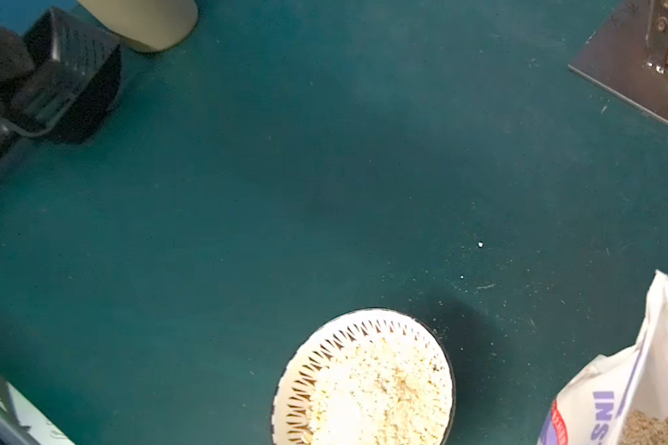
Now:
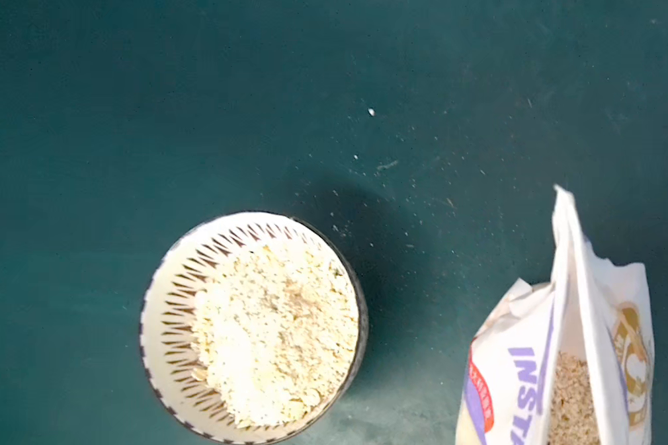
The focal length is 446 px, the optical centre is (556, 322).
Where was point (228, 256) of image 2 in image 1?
[353, 342]
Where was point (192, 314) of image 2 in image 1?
[313, 385]
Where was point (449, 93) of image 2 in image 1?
[543, 238]
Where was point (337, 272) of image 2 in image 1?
[435, 367]
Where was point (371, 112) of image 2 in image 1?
[480, 244]
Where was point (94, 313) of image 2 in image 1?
[226, 374]
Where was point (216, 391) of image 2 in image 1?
out of view
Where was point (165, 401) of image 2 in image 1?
out of view
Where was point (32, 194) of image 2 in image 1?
[208, 275]
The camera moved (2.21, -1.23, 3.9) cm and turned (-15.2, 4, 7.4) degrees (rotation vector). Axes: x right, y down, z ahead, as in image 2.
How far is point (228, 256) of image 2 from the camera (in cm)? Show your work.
In image 1: (353, 342)
Lens distortion: small
Corrected for the turn = (353, 342) rotated by (15.2, -4, -7.4) degrees = (307, 251)
Shift in x = 307 − 228 = 79 px
Pixels from centre = 307 − 556 = -249 px
Depth = (focal length × move right − pixels from centre × move ahead) / shift = (446 × 2.21 − (-249) × 3.9) / 79 = (985.66 − (-971.1)) / 79 = 1956.76 / 79 = 24.8 cm
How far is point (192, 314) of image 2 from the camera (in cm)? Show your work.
In image 1: (313, 385)
Lens distortion: small
Corrected for the turn = (313, 385) rotated by (15.2, -4, -7.4) degrees = (277, 300)
Shift in x = 277 − 192 = 85 px
Pixels from centre = 277 − 556 = -279 px
Depth = (focal length × move right − pixels from centre × move ahead) / shift = (446 × 2.21 − (-279) × 3.9) / 85 = (985.66 − (-1088.1)) / 85 = 2073.76 / 85 = 24.4 cm
